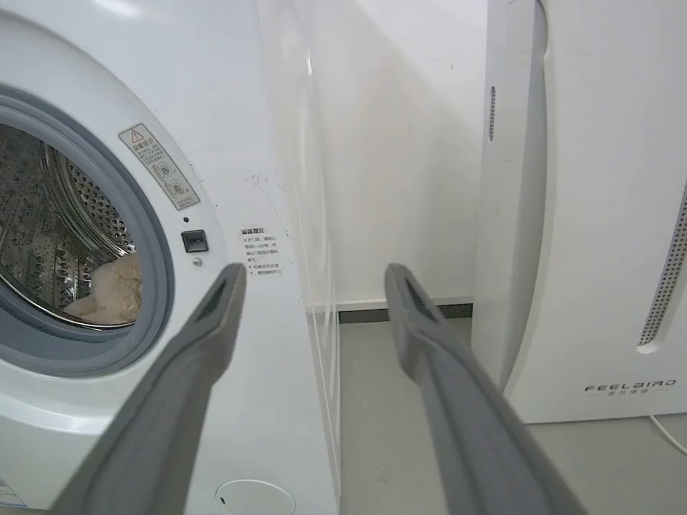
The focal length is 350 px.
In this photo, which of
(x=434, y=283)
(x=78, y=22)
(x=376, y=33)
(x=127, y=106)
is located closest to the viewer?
(x=78, y=22)

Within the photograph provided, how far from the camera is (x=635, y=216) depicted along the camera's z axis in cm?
45.8

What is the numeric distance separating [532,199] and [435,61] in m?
0.393

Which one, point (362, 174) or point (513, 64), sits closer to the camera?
point (513, 64)

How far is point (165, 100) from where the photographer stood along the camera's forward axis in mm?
256

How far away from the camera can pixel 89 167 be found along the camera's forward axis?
0.290m

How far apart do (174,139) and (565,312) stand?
0.546 metres

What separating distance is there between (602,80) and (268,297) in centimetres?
42.5

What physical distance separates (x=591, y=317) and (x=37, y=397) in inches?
30.71

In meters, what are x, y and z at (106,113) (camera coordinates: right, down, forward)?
(-0.201, -0.123, 0.276)

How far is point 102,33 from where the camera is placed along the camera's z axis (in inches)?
9.29

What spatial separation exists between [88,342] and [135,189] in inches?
10.91

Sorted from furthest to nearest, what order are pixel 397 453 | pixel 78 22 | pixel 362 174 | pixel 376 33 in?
1. pixel 362 174
2. pixel 376 33
3. pixel 397 453
4. pixel 78 22

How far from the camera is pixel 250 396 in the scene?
1.273ft

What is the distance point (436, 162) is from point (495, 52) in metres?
0.293

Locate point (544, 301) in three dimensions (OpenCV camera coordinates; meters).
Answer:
(0.282, 0.062, 0.520)

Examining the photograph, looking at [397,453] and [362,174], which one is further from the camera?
[362,174]

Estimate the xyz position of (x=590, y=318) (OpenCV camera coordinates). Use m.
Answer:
(0.352, 0.088, 0.532)

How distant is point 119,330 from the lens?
0.465 m

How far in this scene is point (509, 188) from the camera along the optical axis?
1.742 feet

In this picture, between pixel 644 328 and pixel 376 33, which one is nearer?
pixel 644 328

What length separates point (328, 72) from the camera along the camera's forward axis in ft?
2.368

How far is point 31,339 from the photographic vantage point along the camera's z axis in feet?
1.393
